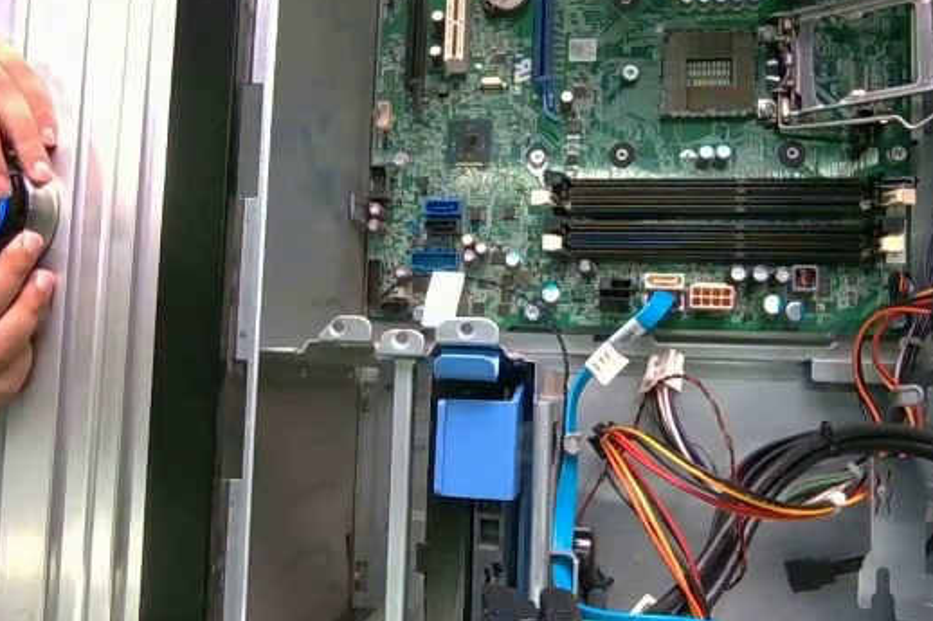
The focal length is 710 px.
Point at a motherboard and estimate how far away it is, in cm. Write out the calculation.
Pixel: (598, 137)
Edge pixels: (375, 111), (906, 119)
Size in pixels = √((906 - 375)² + (119 - 111)²) = 531 px
Real size ≈ 23.2 cm
Distance = focal length · real size / size in pixels = 710 · 23.2 / 531 = 31.0 cm
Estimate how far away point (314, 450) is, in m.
0.294
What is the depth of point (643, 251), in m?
0.316
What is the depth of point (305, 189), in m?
0.278
